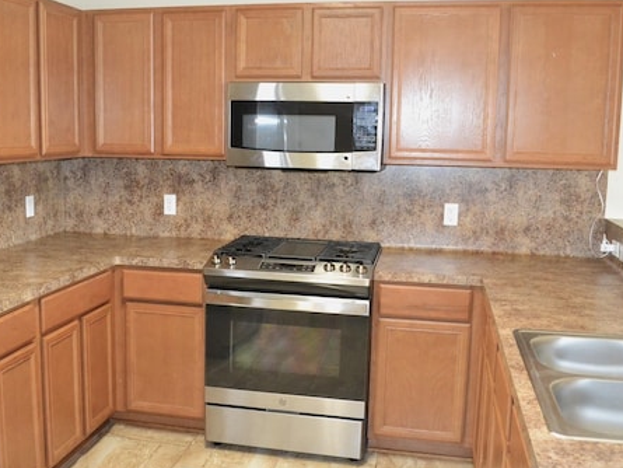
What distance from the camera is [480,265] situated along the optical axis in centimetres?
324

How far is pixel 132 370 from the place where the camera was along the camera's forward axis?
3.32 metres

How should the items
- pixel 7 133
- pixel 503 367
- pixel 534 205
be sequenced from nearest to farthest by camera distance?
pixel 503 367 → pixel 7 133 → pixel 534 205

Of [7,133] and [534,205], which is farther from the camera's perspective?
[534,205]

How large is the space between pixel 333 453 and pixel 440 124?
5.19 feet

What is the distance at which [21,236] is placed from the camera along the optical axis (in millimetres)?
3497

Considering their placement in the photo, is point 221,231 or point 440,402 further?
point 221,231

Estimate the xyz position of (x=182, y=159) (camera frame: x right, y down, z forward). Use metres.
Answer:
(-0.66, -0.38, 3.47)

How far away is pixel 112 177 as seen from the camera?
385 cm

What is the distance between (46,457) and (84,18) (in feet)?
6.89

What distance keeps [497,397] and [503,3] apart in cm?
178

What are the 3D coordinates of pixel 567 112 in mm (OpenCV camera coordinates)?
(1142, -542, 3138)

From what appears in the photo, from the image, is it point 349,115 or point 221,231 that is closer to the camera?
point 349,115

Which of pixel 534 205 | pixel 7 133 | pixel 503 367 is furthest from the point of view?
pixel 534 205

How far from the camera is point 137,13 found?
3359 mm

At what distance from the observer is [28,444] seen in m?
2.62

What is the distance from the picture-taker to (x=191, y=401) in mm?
3297

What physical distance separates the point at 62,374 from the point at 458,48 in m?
2.26

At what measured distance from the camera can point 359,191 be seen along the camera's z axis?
3.62 metres

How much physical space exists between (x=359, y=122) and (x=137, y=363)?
157 cm

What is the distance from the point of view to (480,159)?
10.6 ft

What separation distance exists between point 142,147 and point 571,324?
220 cm

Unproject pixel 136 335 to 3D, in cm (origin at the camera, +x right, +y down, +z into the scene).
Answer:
(-85, 49, 329)
